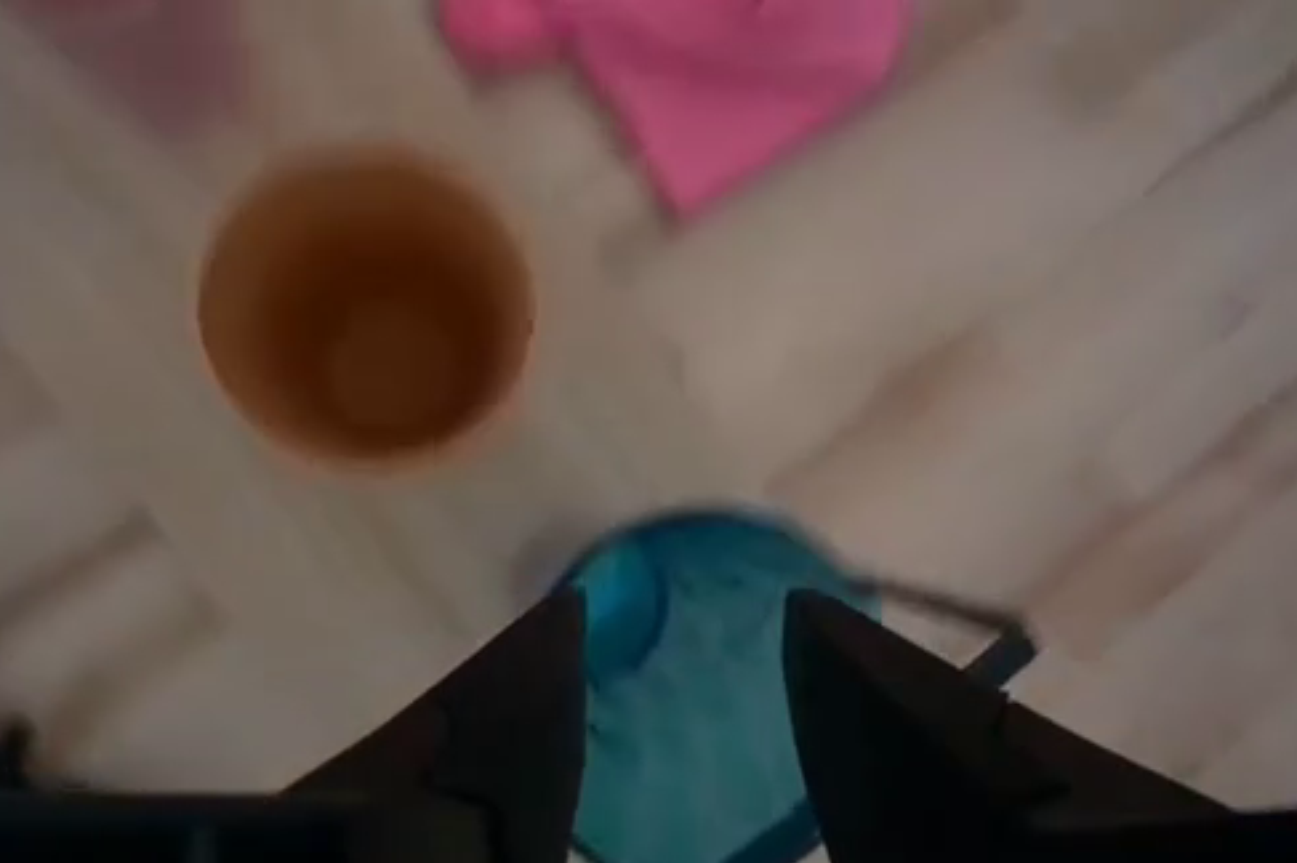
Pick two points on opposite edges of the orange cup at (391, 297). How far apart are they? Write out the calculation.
Actual size ≈ 8.4 cm
Edge pixels: (209, 356), (521, 256)
Apparent size = √((521 − 209)² + (356 − 256)²) = 328 px
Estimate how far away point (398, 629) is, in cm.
33.9
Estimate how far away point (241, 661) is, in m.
0.367
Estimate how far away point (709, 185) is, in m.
0.402
